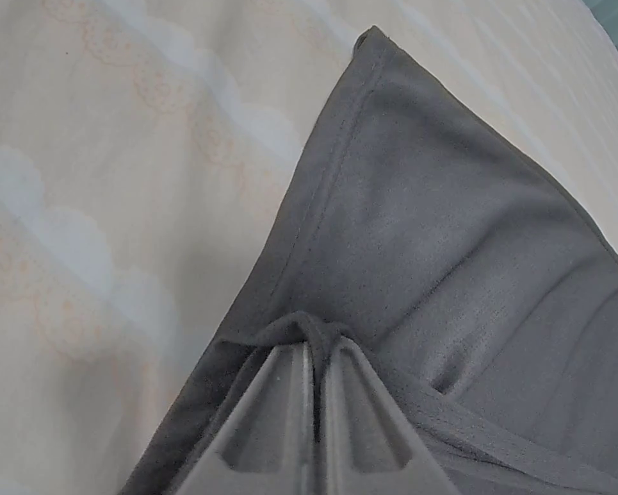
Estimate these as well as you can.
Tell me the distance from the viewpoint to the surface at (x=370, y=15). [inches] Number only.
6.3
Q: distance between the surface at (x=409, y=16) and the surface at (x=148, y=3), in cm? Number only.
16.2
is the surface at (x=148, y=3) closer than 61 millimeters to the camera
no
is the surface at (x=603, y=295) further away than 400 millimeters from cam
no
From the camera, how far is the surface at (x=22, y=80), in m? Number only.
0.082
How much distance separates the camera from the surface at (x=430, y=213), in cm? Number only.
13.8
